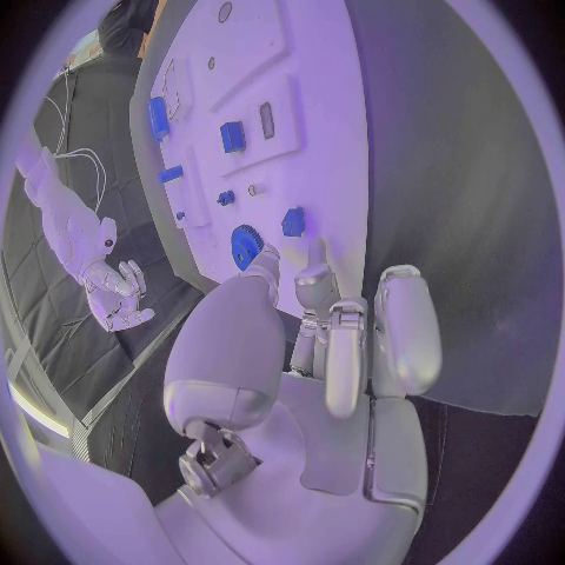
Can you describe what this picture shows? A fisheye view shows a robot hand reaching over a pale board with several blue parts on it, while another robotic hand rests over dark fabric at the left.
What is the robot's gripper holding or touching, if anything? One of its fingers appears to be touching a round blue part with a toothed edge.
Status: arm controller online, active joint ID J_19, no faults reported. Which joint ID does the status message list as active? The active joint ID is J_19.
the spot at pixel 291,264 vs the spot at pixel 287,127, which is further away
Reply in plain English. Of the spot at pixel 291,264 and the spot at pixel 287,127, the more remote from the camera is the spot at pixel 291,264.
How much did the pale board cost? I can't tell what the board cost from a photo.
What distance separates the gear located at 245,246 from the camera in mm? Reply in plain English. The estimated depth of the gear located at 245,246 from the camera is 198 millimeters.
Is the spot at pixel 290,265 nearer than 300 millimeters to the camera or not? Yep.
So how far is the gear located at 245,246 from the spot at pixel 178,259 in mm? Reply in plain English. In the real scene, the gear located at 245,246 and the spot at pixel 178,259 are separated by 459 millimeters, point to point.
